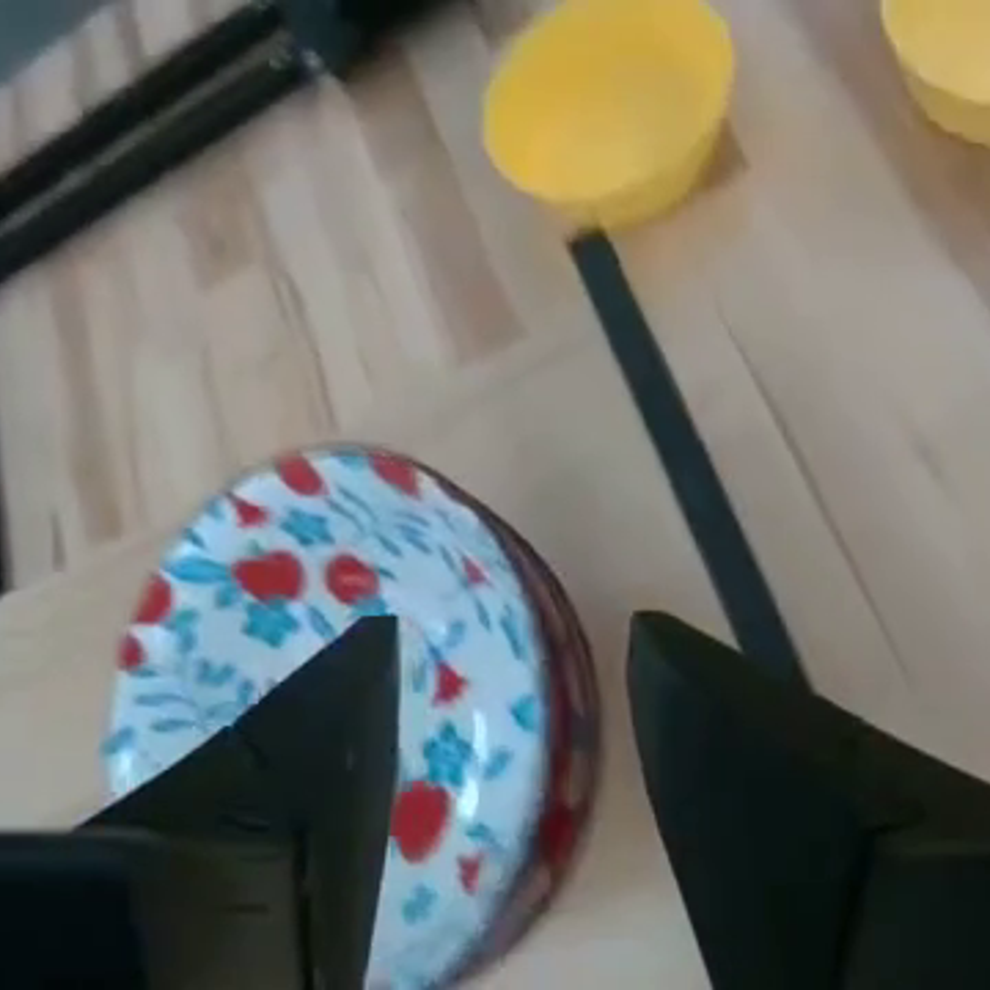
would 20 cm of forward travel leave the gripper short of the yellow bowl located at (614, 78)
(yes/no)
yes
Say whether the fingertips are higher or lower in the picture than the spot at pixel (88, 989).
higher
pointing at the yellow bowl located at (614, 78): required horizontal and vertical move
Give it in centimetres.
right 7.5 cm, up 10.4 cm
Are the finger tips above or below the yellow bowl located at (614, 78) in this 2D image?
below
